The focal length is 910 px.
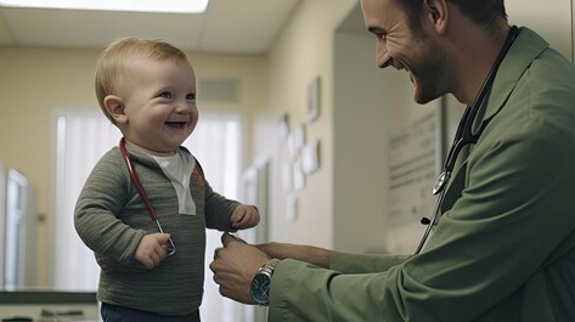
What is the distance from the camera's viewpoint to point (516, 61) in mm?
1268

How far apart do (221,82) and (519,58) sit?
5295 millimetres

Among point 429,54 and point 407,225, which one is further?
point 407,225

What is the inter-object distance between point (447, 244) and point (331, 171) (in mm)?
3056

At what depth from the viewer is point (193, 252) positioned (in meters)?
1.40

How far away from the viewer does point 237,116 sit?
655 centimetres

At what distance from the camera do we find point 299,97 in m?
5.10

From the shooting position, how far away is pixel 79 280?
6197 mm

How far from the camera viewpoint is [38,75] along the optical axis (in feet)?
20.8

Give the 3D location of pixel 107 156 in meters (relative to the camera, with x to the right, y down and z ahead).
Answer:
(-0.28, -0.01, 1.41)

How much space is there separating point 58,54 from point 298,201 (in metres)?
2.34

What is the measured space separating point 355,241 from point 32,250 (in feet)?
9.41

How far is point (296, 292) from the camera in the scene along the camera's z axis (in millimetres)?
1269

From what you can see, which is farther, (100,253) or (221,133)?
(221,133)

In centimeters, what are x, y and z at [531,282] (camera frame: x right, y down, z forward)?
(31, 16, 116)

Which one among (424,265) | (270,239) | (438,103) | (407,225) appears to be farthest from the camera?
(270,239)

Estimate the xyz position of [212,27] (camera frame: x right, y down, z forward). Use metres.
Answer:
(-0.48, -0.85, 5.75)

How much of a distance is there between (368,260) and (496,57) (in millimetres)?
469

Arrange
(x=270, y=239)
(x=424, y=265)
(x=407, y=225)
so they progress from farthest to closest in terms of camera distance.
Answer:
(x=270, y=239) > (x=407, y=225) > (x=424, y=265)

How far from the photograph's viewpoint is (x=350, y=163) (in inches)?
165

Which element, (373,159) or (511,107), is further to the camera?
(373,159)

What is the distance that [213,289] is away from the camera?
6.30 m

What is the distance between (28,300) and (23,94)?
149 inches
